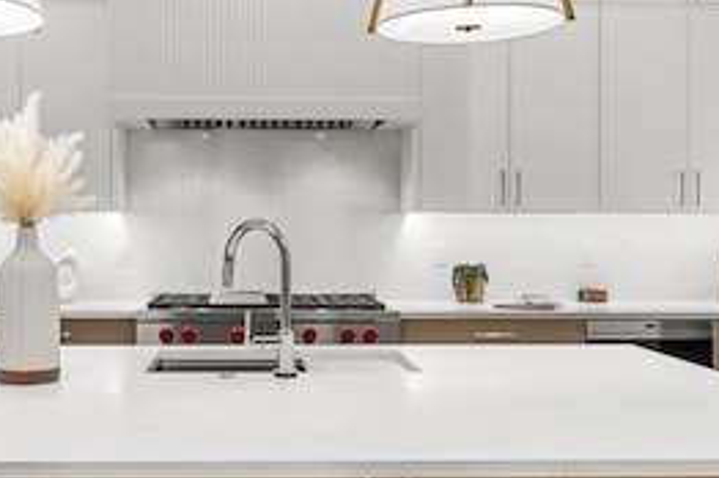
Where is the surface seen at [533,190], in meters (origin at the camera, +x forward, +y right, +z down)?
(4.48, 0.75, -0.21)

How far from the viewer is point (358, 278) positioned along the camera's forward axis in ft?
15.4

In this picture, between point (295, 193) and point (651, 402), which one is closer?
point (651, 402)

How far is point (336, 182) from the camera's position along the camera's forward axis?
467 cm

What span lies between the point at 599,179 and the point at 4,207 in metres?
3.05

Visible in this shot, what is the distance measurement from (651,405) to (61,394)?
1.17 metres

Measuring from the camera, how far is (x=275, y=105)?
413cm

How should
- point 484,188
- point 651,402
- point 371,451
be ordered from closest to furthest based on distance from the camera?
point 371,451, point 651,402, point 484,188

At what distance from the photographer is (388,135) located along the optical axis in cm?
471

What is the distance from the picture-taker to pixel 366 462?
1.51 meters

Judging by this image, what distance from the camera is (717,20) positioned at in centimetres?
458

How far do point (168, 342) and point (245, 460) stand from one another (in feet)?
8.20

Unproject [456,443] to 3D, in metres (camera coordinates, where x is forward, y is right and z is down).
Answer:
(1.63, 0.15, 0.33)

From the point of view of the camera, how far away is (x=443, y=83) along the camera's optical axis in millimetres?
4277

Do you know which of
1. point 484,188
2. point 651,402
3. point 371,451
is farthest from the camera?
point 484,188

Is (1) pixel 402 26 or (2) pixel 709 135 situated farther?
(2) pixel 709 135

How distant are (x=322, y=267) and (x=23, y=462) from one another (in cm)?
323

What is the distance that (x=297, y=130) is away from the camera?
4586 mm

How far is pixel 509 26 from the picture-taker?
7.07 ft

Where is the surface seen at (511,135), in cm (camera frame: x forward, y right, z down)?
(446, 65, -45)

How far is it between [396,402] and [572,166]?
275 cm

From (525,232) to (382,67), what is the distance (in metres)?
1.17

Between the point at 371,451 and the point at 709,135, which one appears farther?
the point at 709,135
